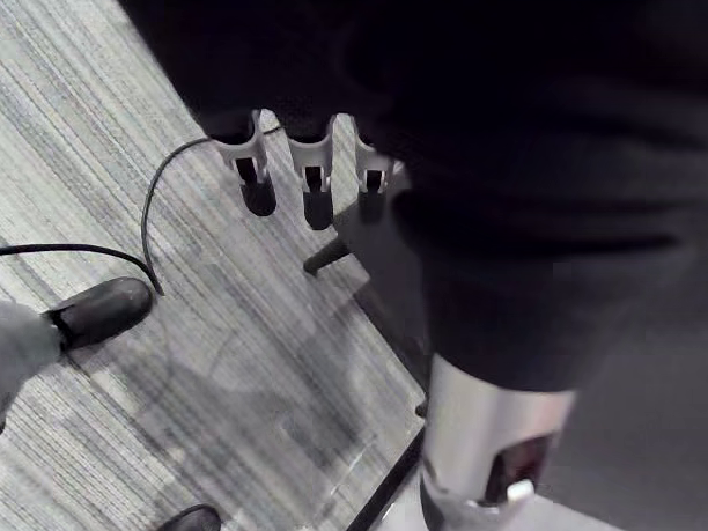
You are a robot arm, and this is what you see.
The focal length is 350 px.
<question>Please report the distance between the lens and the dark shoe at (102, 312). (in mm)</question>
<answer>Approx. 479 millimetres</answer>
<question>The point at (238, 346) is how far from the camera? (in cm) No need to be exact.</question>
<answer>Approx. 59 centimetres</answer>
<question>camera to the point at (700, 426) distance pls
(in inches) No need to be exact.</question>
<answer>Approx. 10 inches</answer>
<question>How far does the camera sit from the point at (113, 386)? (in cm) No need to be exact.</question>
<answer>Approx. 51 centimetres</answer>
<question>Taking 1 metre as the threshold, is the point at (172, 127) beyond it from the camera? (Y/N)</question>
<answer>N</answer>
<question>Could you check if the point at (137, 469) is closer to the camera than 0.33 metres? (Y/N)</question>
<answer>N</answer>
